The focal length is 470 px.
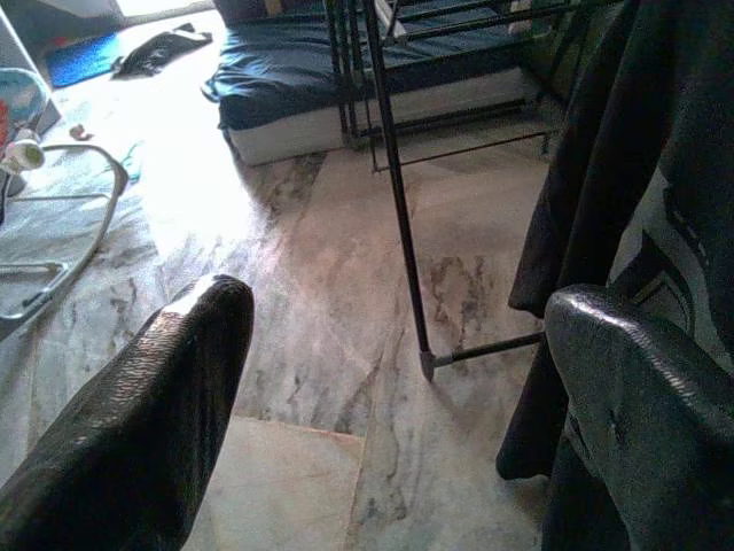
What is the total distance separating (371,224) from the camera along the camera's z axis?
1.029 meters

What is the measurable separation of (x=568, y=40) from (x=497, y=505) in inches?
36.86

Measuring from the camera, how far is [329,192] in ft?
3.666

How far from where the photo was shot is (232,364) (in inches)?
3.42

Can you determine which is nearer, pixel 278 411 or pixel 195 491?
pixel 195 491

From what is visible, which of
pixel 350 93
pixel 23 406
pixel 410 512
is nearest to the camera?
pixel 410 512

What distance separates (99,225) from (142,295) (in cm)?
29.4

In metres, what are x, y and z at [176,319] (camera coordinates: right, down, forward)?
(-0.031, 0.007, 0.074)

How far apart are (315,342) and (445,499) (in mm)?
346

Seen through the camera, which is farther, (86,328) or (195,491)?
(86,328)

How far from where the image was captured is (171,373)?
64 mm

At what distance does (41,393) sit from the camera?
835 mm

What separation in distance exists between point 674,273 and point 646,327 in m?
0.219

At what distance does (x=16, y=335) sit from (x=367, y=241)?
0.740 meters

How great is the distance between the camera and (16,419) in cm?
80.5

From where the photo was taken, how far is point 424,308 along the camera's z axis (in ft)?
2.854

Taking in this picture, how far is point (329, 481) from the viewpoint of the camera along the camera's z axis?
68.5 cm

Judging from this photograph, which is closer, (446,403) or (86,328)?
(446,403)

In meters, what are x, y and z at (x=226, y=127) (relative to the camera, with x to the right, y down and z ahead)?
(-0.358, -0.377, 1.165)

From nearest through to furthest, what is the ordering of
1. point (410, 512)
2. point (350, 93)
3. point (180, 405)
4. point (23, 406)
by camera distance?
point (180, 405) < point (410, 512) < point (23, 406) < point (350, 93)

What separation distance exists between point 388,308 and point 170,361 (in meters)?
0.819

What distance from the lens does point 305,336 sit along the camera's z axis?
0.858m

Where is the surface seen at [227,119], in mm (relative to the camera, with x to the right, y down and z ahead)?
(-339, -379, 1109)
